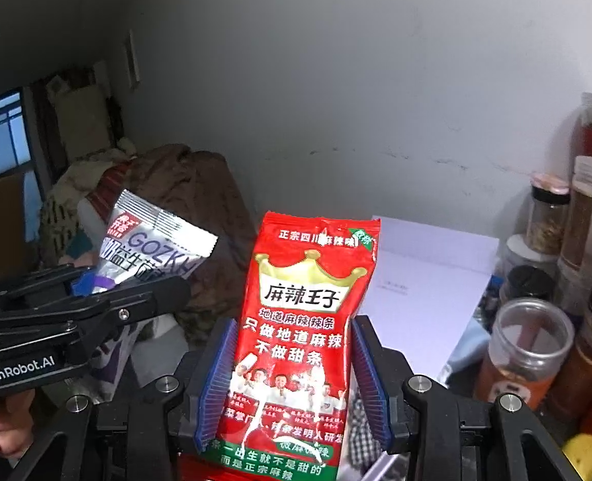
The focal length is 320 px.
Question: Verify: the surface at [474, 57] has smaller depth from the camera than the surface at [109, 419]. Answer in JSON.
Answer: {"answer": false}

Question: How far does the surface at [127, 94] sit from the surface at [474, 57], in inches? Answer in JSON.
Answer: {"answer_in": 91.4}

Question: What's the depth of the surface at [269, 273] in this frame, in inches? Answer in JSON.
Answer: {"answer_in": 5.4}

Question: Is the surface at [490, 124] at a shallower depth than the surface at [557, 257]? Answer in JSON.
Answer: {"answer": false}

